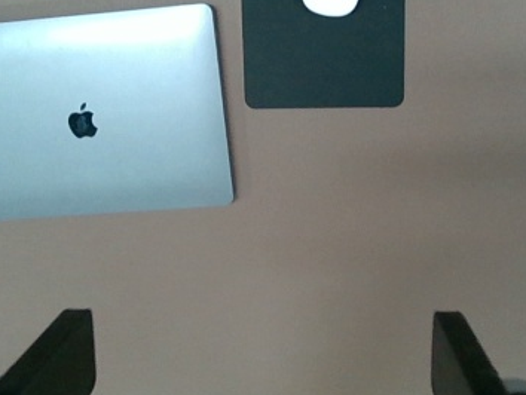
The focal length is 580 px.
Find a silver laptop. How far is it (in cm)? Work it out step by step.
Position in the image: (78, 113)
Edges: (70, 17), (88, 212)
Size in the image = √((88 - 70)² + (212 - 17)²) = 196 px
Real size ≈ 21.0 cm
Distance = focal length × real size / size in the image = 580 × 21.0 / 196 = 62.1 cm
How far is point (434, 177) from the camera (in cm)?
61.1
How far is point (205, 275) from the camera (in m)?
0.644
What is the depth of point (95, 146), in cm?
61.1
